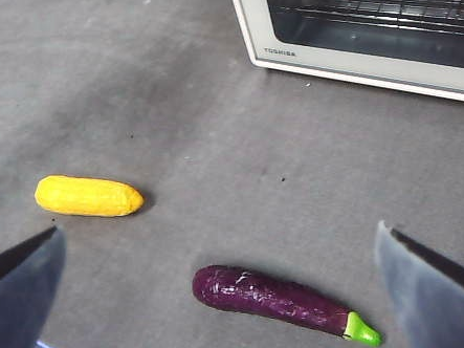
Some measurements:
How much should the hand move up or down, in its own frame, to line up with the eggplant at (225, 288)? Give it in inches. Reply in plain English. The up/down offset of the eggplant at (225, 288) from the tool axis, in the end effector's frame, is 7.8 in down.
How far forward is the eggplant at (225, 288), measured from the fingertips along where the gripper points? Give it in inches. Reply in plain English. Only counting the approach direction, the eggplant at (225, 288) is forward of the fingertip plane by 9.1 in.
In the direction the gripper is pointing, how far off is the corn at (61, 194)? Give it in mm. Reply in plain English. Measured along the approach axis, the fingertips are short of the corn at (61, 194) by 361 mm.
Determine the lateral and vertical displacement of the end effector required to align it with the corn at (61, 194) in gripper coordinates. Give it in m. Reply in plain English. The in-plane displacement from the gripper axis to the corn at (61, 194) amounts to 0.184 m left and 0.170 m down.
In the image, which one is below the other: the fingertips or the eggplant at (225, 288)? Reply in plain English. The eggplant at (225, 288) appears below the fingertips in the image.
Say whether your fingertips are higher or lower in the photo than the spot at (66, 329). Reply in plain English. In the photo, the fingertips appear higher than the spot at (66, 329).
